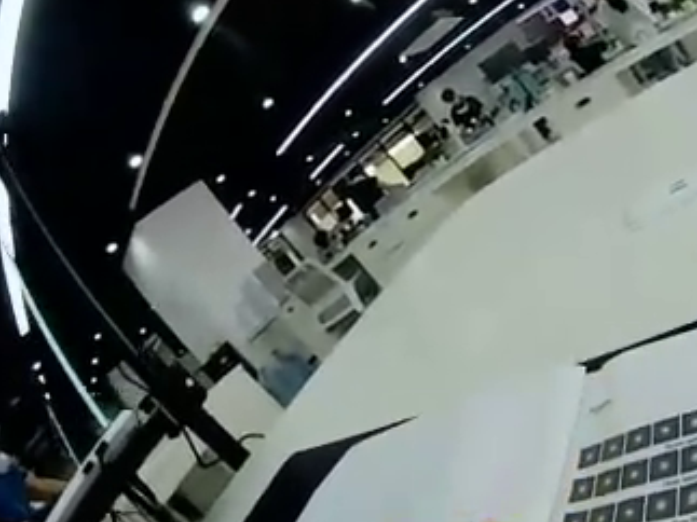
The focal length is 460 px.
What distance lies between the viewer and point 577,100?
1.84 meters

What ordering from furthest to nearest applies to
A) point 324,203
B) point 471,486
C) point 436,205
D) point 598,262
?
point 324,203, point 436,205, point 598,262, point 471,486

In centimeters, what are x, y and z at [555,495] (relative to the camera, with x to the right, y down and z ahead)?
(6.4, 7.5, 12.1)

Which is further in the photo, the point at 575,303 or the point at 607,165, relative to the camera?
the point at 607,165

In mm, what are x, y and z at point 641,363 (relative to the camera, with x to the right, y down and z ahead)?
(106, 35, 138)

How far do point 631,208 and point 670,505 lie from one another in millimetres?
269

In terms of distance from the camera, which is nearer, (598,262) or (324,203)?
(598,262)

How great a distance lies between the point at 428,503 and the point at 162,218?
4868mm

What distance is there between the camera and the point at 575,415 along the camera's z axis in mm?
147

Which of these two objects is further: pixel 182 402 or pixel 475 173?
pixel 475 173

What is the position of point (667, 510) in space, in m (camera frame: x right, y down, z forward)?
(0.079, 0.063, 0.082)

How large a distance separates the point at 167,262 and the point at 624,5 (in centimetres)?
485.9

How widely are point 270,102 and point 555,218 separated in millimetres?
4911

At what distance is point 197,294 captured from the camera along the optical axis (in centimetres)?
429.7

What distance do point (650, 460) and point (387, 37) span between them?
5552 mm

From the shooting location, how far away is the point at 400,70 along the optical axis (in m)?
5.76

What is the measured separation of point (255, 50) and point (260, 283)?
7.195 feet

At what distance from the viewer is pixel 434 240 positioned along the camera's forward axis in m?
0.86

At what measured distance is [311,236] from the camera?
5.44 m

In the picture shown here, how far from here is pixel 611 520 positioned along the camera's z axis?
3.71 inches

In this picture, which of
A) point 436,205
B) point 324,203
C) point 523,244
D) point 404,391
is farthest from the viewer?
point 324,203

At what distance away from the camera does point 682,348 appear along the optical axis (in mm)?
126

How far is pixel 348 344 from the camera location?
0.63 m
